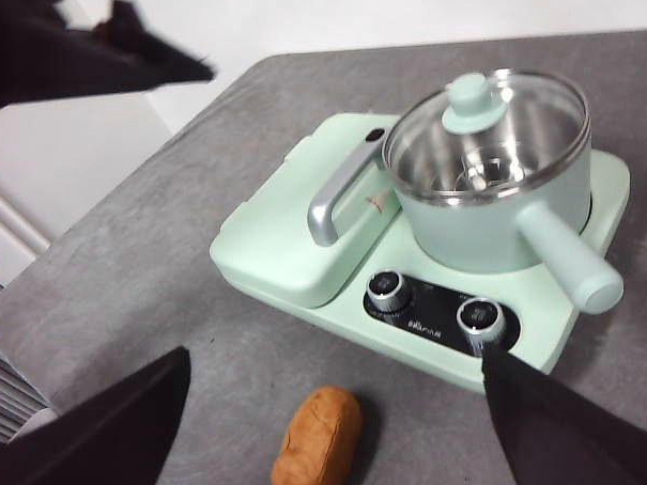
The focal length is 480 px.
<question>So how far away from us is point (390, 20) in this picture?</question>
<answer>86.8 cm</answer>
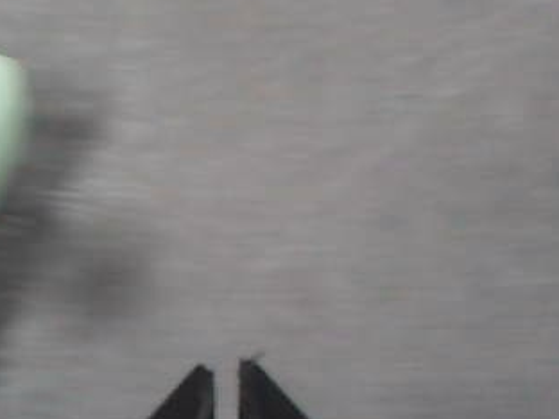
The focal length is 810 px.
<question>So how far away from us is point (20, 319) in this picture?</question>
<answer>31.4 cm</answer>
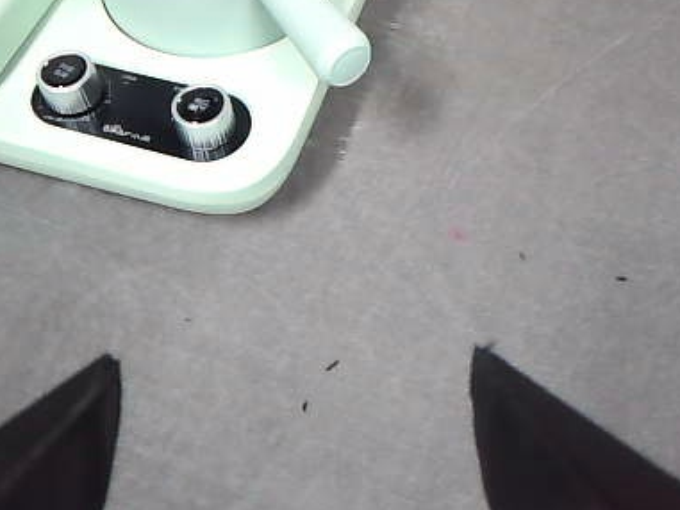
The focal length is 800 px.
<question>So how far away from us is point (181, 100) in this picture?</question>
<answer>43.7 cm</answer>
